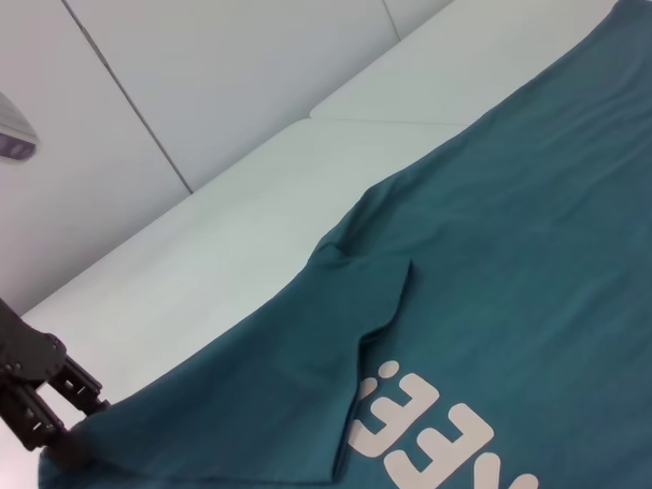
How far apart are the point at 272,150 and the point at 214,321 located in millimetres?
347

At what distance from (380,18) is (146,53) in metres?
0.35

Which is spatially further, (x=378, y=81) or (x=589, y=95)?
(x=378, y=81)

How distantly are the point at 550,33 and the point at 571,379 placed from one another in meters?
0.51

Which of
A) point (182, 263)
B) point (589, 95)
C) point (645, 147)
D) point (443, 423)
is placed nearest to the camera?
point (443, 423)

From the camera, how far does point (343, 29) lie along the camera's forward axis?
93.5 centimetres

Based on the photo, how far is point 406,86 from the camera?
79.4cm

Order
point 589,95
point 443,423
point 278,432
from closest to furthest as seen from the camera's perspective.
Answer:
point 443,423
point 278,432
point 589,95

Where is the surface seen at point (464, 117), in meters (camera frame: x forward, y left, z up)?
(0.639, -0.136, 0.125)

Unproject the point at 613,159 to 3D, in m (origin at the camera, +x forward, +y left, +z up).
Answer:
(0.452, -0.199, 0.059)

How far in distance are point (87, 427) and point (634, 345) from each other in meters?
0.32

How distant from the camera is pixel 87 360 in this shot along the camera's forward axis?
1.932 feet

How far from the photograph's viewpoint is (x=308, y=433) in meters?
0.37

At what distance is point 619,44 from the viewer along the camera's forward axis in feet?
1.95

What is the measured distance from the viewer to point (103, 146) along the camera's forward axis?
794mm

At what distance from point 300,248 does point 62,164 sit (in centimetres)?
36.1

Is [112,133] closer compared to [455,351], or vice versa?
[455,351]

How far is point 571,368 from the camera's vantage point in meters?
0.32

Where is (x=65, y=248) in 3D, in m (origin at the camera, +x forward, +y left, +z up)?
(0.792, 0.311, -0.005)

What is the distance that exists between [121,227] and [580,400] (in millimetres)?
647

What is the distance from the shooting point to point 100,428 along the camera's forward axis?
0.42 metres

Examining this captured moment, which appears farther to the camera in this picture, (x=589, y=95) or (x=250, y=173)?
(x=250, y=173)

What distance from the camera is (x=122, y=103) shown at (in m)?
0.80
